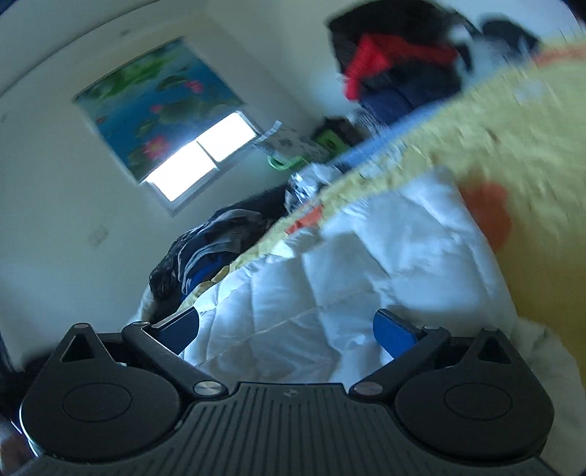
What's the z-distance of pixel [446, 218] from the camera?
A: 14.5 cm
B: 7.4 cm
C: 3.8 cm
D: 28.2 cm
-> A
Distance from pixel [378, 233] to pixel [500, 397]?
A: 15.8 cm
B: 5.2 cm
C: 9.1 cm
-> A
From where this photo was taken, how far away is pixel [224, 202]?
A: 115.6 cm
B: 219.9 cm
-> B
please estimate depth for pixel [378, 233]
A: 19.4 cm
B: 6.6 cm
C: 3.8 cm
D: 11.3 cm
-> A
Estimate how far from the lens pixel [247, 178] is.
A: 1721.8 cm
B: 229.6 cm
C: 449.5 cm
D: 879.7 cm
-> B
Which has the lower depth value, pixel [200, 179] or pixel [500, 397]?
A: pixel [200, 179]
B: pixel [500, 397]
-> B
